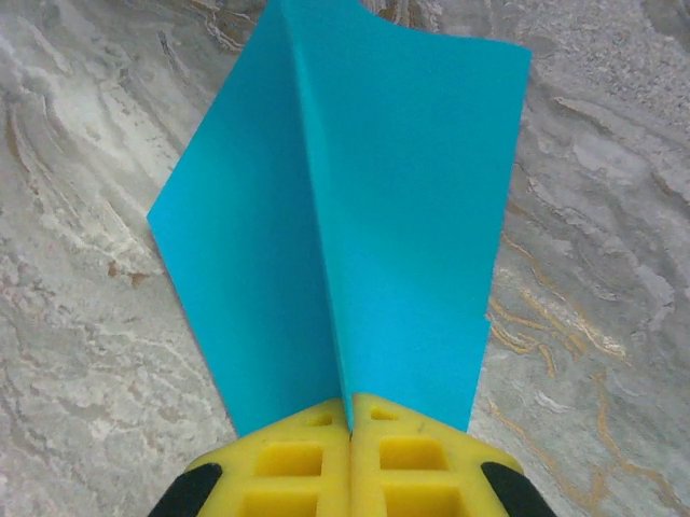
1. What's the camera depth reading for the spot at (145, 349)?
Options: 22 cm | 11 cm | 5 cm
11 cm
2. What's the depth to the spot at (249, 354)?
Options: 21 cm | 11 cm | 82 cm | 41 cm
11 cm
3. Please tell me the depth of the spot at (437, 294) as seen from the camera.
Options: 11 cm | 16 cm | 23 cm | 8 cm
11 cm
